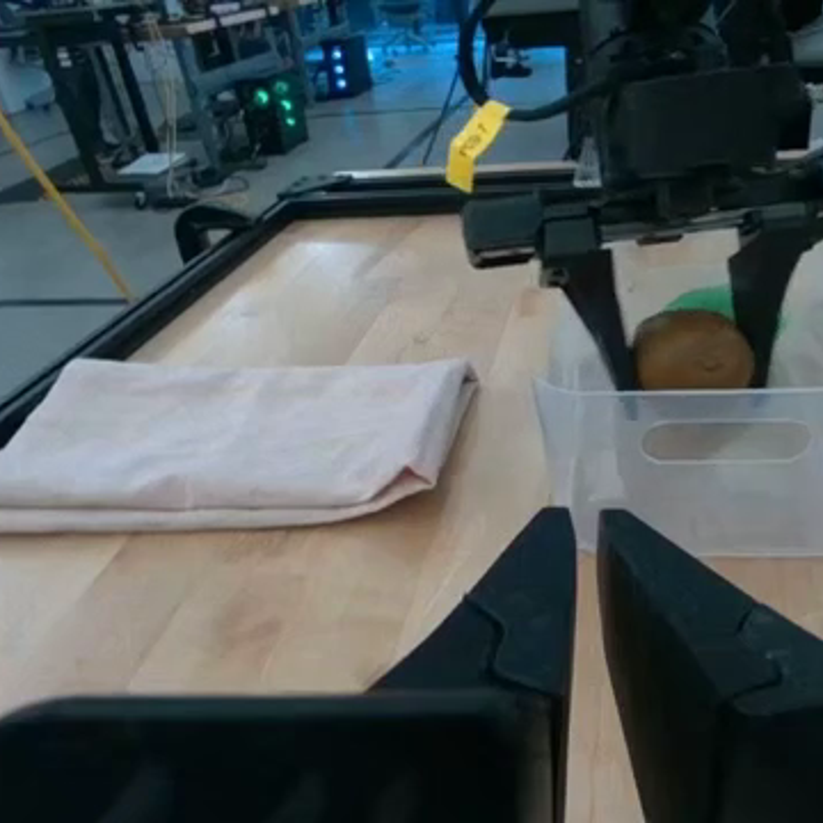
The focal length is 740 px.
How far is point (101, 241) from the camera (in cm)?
328.2
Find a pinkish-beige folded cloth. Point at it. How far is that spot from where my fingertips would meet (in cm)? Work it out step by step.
Where the fingertips would meet: pixel (588, 548), depth ≈ 11.0 cm
Pinkish-beige folded cloth: pixel (241, 435), depth ≈ 37.1 cm
Ahead = object depth - fingertip depth = 37.1 - 11.0 = 26.1 cm
Right of the fingertips ≈ -15.0 cm
Down from the fingertips ≈ -1.1 cm
Total distance = √(ahead² + right² + down²) = √(26.1² + (-15.0)² + (-1.1)²) = 30.1 cm
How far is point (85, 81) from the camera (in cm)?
356.1
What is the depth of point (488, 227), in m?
0.298
